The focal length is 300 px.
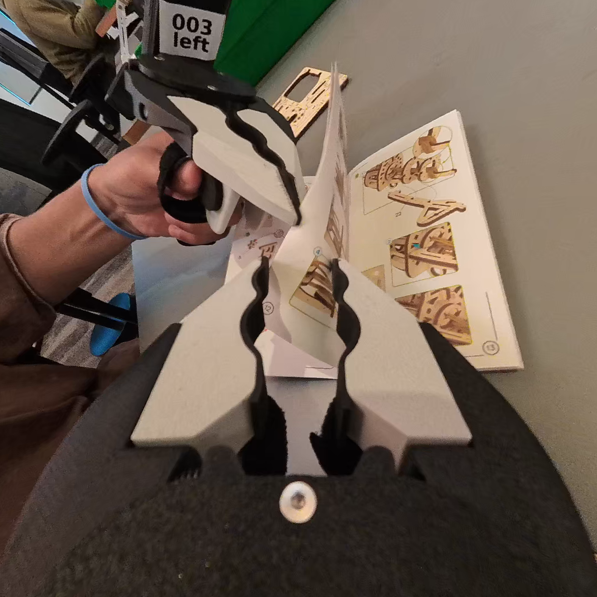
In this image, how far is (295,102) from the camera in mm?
336

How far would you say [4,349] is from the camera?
0.323 metres

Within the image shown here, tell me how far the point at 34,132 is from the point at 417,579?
5.375ft

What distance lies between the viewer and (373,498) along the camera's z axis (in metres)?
0.050

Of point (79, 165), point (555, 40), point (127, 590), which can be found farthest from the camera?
point (79, 165)

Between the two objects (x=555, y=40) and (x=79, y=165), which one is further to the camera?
(x=79, y=165)

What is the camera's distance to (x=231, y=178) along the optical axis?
14.5 cm

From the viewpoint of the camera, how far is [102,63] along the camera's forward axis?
126.2cm

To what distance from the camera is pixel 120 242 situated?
297mm

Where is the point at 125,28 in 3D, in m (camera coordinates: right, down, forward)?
(-0.534, -0.837, 0.936)

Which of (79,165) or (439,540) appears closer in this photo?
(439,540)

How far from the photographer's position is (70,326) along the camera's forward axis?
7.529 ft

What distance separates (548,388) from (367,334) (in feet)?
0.330

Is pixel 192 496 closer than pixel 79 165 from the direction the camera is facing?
Yes

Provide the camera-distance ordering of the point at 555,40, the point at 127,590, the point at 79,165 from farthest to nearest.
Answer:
1. the point at 79,165
2. the point at 555,40
3. the point at 127,590

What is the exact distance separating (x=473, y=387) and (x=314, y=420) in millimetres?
129

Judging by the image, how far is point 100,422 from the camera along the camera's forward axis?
0.067 metres

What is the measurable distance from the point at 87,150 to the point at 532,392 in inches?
54.13

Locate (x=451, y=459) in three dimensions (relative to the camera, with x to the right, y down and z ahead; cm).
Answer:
(3.0, 3.1, 5.9)

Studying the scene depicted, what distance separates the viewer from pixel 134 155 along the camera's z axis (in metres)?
0.215

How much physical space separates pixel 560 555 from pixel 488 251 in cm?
14.3

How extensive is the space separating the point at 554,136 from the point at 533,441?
0.186 metres

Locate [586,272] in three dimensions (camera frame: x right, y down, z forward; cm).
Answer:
(13.1, -1.2, 13.6)
